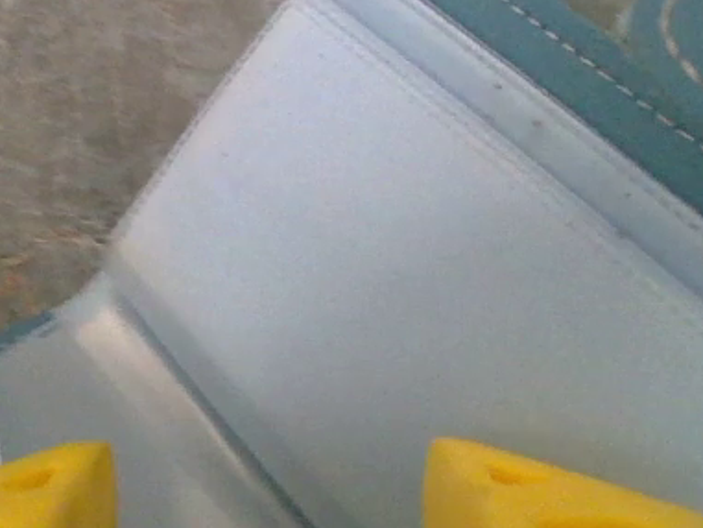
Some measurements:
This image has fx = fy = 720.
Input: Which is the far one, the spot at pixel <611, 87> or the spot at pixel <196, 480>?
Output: the spot at pixel <196, 480>
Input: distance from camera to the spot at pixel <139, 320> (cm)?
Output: approximately 12.6 cm
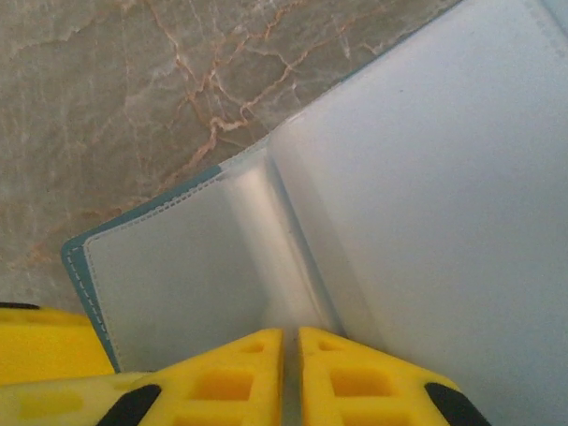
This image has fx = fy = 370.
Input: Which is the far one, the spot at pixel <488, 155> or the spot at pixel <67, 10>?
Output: the spot at pixel <67, 10>
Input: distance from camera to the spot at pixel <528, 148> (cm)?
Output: approximately 6.8 cm
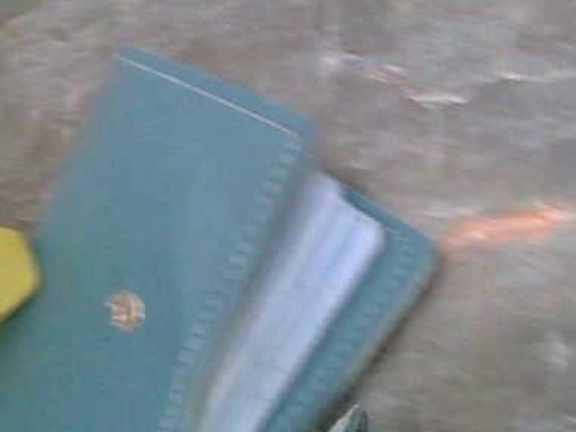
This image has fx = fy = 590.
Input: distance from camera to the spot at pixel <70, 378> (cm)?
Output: approximately 13.0 cm
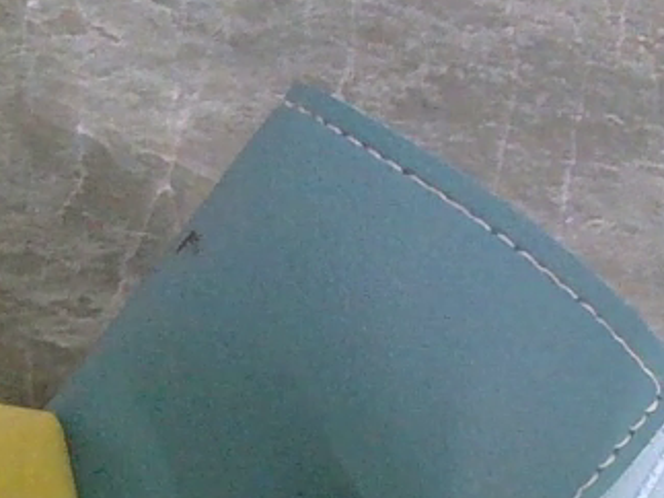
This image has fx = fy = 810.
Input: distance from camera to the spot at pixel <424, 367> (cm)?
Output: approximately 8.8 cm
